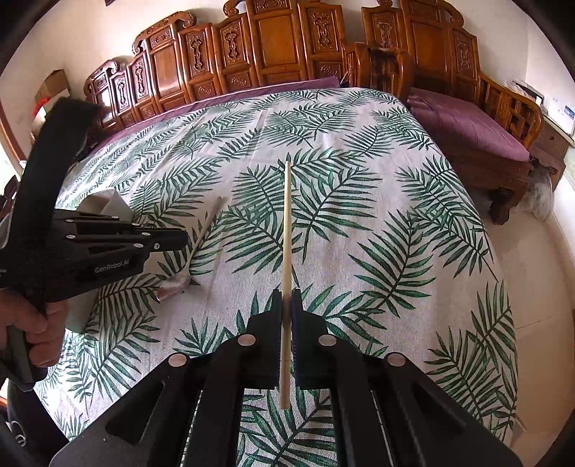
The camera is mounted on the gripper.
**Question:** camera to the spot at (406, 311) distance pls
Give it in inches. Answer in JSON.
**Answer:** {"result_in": 6.0}

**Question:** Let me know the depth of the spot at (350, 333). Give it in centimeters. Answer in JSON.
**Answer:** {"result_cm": 15.1}

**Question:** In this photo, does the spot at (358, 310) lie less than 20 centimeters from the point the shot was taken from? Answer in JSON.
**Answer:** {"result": true}

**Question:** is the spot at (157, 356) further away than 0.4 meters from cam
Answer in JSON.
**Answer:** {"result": false}

